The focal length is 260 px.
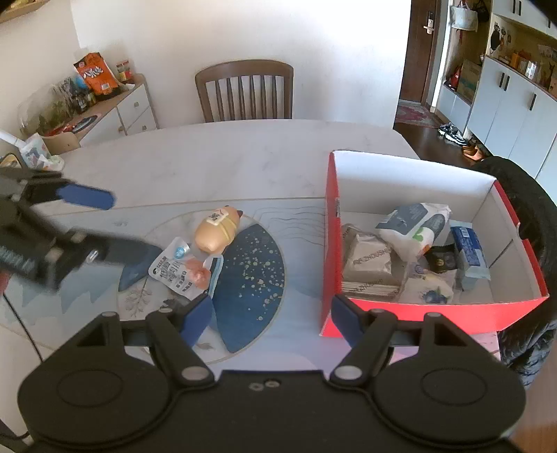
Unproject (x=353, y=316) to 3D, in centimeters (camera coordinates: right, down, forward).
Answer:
(3.3, 3.1, 9.8)

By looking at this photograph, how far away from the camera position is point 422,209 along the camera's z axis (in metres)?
0.315

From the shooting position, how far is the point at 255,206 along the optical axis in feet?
1.330

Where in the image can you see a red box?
[458, 317]

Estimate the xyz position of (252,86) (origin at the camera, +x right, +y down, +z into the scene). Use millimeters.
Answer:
(-89, -699, 1053)

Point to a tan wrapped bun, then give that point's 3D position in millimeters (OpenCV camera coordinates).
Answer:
(217,231), at (-70, -9, 325)

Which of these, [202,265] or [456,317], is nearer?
[456,317]

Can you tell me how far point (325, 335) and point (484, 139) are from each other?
2388 millimetres

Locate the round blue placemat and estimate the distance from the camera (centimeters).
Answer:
[251, 272], 33.1 centimeters

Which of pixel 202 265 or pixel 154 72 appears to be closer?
pixel 202 265

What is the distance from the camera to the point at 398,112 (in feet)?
7.295

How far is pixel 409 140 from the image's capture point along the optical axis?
1.894 m

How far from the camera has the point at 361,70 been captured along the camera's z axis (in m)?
0.968

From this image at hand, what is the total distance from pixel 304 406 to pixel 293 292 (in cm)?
26.5

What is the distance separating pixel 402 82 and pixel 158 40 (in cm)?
255.4

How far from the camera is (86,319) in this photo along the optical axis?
29.2 centimetres

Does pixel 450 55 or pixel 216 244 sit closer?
pixel 216 244

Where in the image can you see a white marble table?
(226, 157)

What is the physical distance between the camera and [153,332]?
7.3cm

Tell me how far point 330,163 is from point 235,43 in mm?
975

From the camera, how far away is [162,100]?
3.575 ft

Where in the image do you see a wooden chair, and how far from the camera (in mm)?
(243,68), 957 mm
